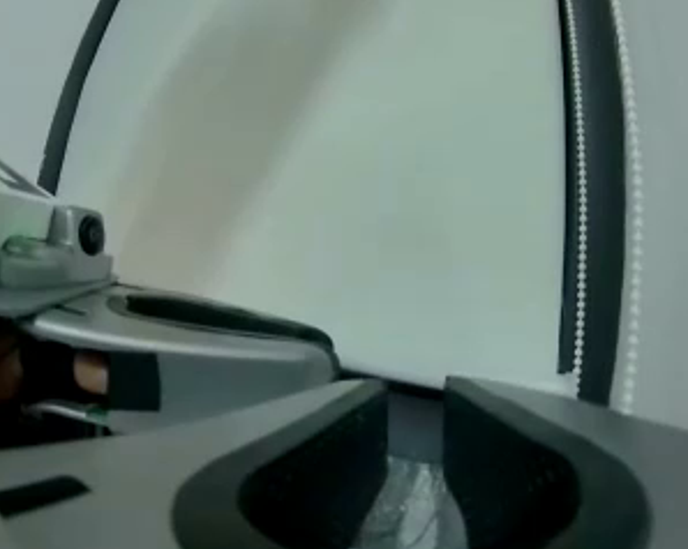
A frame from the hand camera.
[INFO] point <615, 236> vs point <181, 65> farther: point <181, 65>
[INFO] true distance point <615, 236> to point <181, 65> (metres): 0.478
[INFO] point <629, 284> camera depth (metres): 0.174
[INFO] depth at point <188, 384> (metres): 0.112
[INFO] measured depth of point <488, 229> (metres): 0.225
